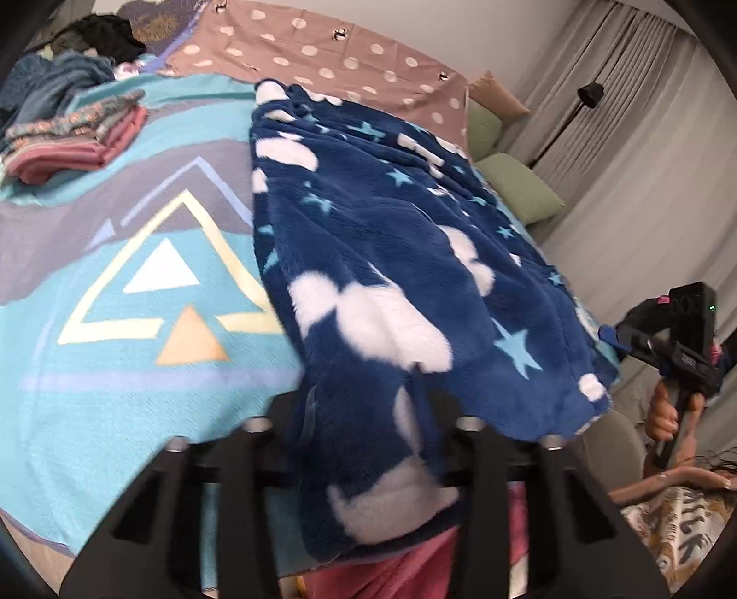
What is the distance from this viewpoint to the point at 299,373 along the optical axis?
0.12 meters

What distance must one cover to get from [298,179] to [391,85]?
1.23m

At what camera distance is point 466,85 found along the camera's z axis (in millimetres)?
1184

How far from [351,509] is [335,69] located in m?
1.33

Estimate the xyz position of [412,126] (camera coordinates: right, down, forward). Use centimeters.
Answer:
(8.1, -29.6, 41.4)

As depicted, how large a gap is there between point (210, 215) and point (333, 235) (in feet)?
0.29

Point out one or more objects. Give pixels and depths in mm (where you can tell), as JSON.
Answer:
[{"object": "blue fleece garment", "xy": [392, 257], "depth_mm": 161}, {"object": "bed", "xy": [92, 377]}]

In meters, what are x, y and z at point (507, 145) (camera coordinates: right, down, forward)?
(0.909, -0.986, 1.451)

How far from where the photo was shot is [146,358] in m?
0.10

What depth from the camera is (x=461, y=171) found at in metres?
0.43

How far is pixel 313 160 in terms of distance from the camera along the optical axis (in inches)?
8.89

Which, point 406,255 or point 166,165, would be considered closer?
point 406,255

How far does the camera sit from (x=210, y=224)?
0.16 meters

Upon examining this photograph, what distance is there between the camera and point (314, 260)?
13.5cm

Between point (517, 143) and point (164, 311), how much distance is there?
1923mm

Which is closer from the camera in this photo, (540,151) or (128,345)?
(128,345)

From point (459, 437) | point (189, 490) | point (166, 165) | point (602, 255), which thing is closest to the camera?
point (189, 490)

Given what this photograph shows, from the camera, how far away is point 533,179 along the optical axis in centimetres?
118.1
